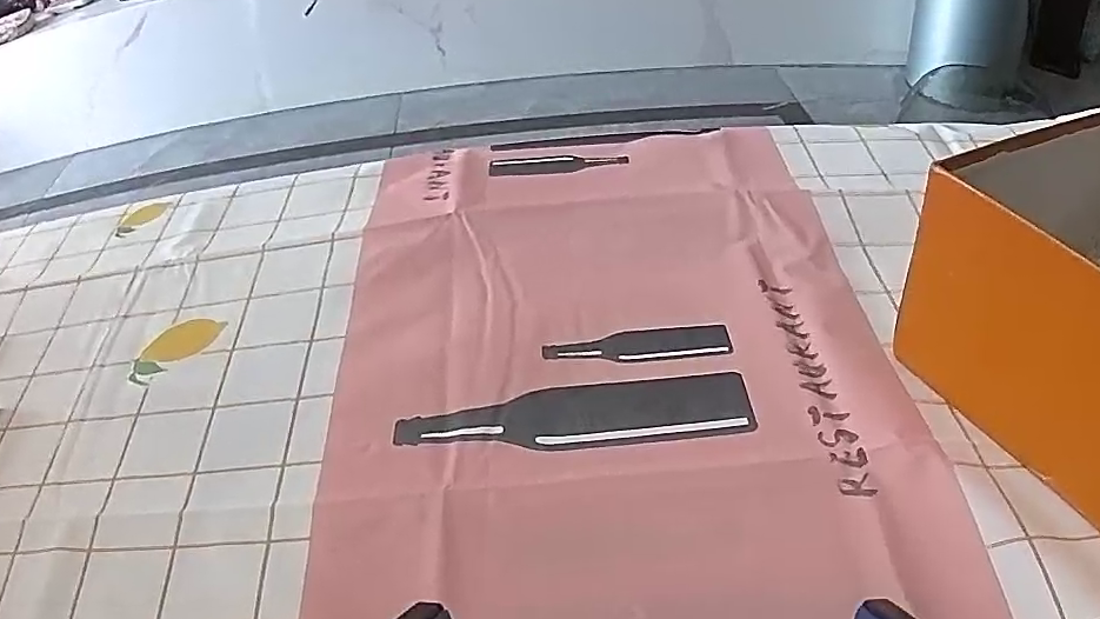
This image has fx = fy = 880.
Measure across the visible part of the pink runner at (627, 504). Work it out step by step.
True size ≈ 29.6 cm
Opposite edges: (316, 515), (962, 494)
Apparent size = √((962 - 316)² + (515 - 494)²) = 646 px
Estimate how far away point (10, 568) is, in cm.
34.6
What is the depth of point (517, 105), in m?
1.642
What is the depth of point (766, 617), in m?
0.344
